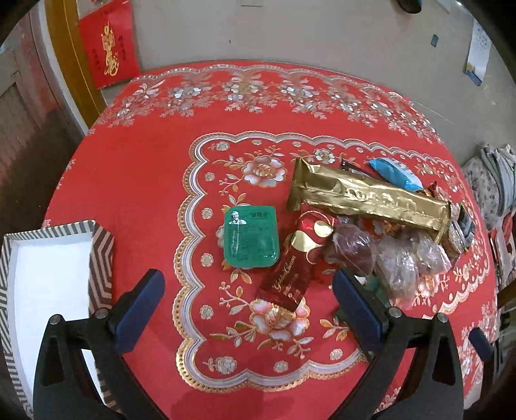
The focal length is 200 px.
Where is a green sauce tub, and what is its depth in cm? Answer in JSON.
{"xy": [252, 236], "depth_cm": 15.7}
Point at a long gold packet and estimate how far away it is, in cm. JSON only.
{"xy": [368, 195], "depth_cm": 14.1}
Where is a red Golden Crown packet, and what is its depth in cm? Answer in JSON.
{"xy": [295, 262], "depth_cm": 14.4}
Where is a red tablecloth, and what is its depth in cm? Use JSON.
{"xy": [135, 180], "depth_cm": 20.2}
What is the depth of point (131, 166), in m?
0.212
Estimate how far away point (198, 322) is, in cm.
13.9
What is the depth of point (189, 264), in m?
0.162
